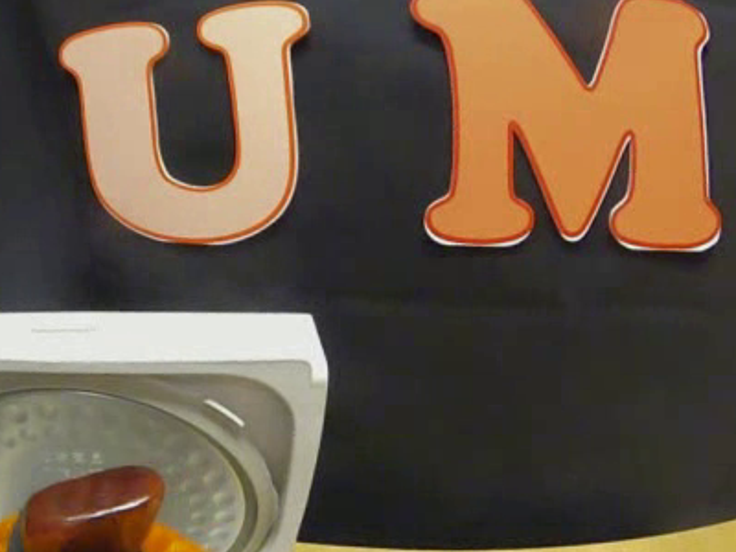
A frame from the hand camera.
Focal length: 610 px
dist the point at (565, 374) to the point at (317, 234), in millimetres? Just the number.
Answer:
356
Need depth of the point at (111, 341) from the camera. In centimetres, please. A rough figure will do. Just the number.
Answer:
23
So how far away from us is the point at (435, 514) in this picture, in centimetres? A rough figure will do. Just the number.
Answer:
74
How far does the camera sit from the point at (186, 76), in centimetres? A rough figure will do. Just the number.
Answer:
65
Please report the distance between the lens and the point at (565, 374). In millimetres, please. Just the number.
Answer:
683
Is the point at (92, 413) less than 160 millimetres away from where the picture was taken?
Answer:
no
